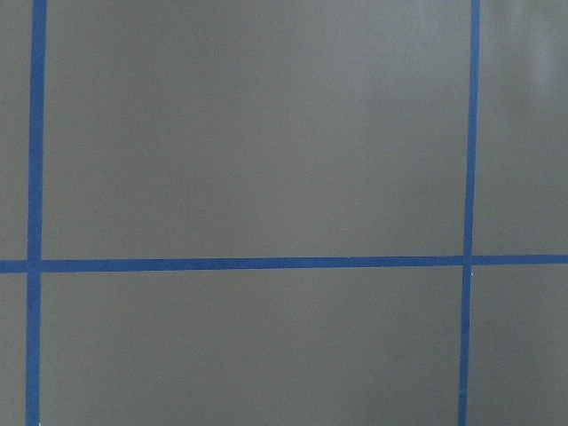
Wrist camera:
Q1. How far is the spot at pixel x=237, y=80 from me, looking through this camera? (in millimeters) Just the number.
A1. 367

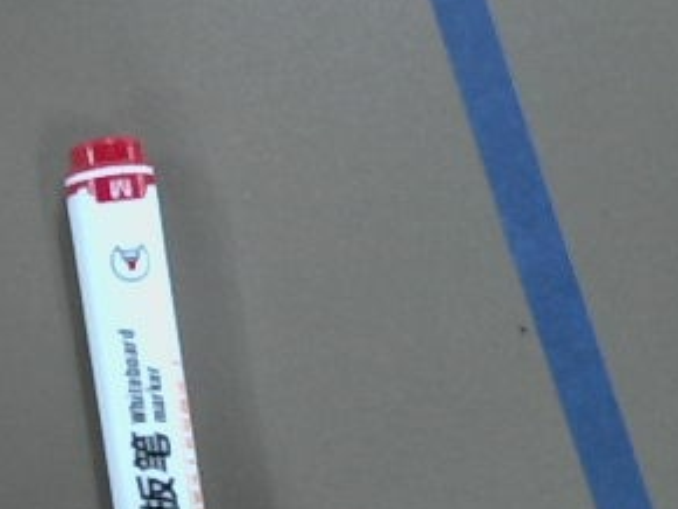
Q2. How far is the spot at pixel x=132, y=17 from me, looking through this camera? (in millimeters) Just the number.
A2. 196

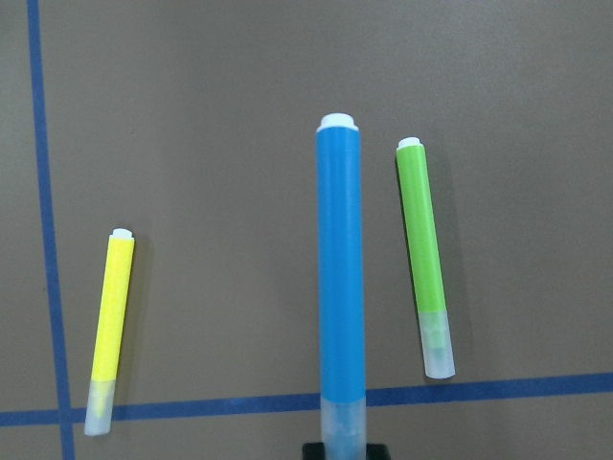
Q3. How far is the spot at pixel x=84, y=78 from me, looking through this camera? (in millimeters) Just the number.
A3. 319

